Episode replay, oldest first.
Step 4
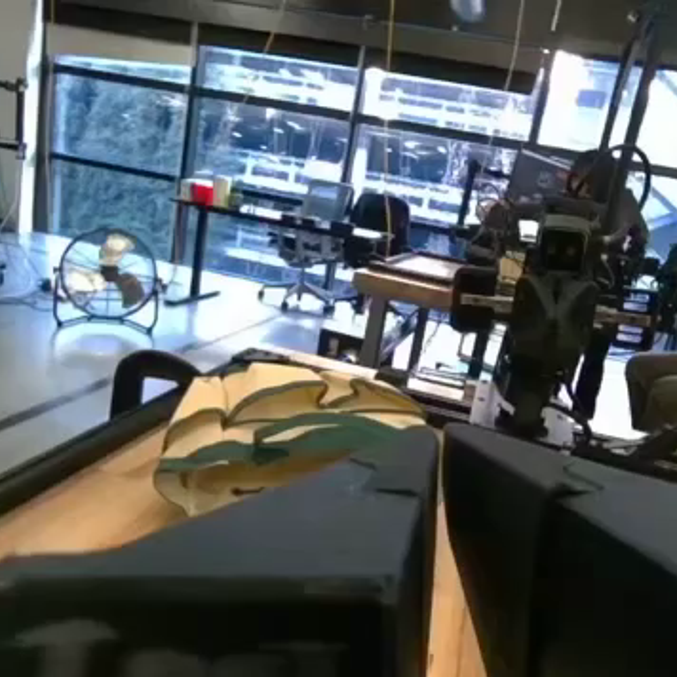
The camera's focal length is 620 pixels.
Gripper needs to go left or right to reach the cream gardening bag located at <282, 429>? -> left
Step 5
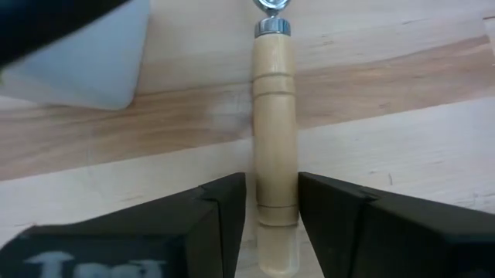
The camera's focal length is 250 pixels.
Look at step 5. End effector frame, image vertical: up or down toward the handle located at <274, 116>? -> up
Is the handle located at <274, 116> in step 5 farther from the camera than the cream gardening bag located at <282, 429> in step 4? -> no
